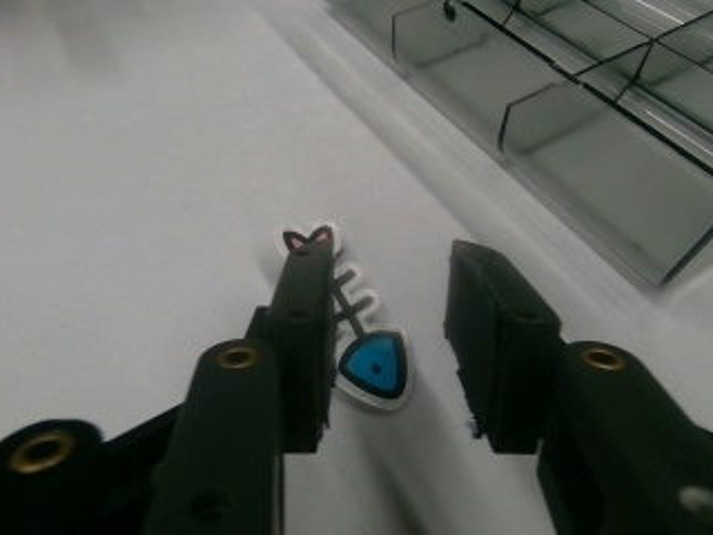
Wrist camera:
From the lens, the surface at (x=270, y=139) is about seventeen centimetres away.
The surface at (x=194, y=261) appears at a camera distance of fourteen centimetres.
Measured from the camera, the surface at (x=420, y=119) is seventeen centimetres away.
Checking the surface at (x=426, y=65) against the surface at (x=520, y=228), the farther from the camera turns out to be the surface at (x=426, y=65).
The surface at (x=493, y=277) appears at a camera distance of eight centimetres.
